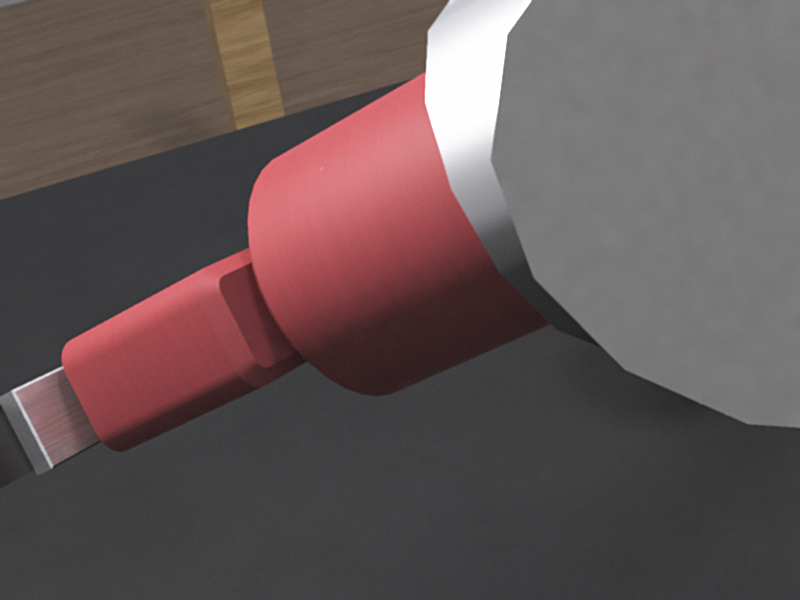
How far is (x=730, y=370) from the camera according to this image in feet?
1.00

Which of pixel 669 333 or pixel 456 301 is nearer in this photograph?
pixel 669 333

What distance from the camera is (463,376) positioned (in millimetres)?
710

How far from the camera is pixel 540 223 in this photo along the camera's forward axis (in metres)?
0.30

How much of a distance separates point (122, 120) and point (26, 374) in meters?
1.80

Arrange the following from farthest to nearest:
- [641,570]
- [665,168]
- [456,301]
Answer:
[641,570] → [456,301] → [665,168]

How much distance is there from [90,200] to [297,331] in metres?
0.55

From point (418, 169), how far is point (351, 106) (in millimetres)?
608

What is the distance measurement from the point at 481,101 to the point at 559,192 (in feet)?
0.13

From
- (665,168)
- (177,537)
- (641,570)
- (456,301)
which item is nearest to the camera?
(665,168)

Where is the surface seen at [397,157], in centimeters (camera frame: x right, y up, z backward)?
(-0.1, 3.0, -35.4)

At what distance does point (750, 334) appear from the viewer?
30.1cm

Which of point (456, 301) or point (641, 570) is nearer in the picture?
point (456, 301)

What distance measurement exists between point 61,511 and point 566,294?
40.7 cm

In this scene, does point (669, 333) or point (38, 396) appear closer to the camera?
point (669, 333)

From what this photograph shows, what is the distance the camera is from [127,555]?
2.105 feet

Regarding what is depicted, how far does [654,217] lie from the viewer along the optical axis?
29.3 cm

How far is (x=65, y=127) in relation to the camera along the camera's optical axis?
2531mm

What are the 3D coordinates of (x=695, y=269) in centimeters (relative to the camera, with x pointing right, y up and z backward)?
(5.1, 0.5, -29.7)

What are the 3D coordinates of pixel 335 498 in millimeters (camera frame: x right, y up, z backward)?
(-25, -76, -652)

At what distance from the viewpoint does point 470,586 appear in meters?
0.60

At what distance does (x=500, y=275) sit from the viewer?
13.72 inches

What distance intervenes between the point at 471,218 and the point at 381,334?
47 millimetres
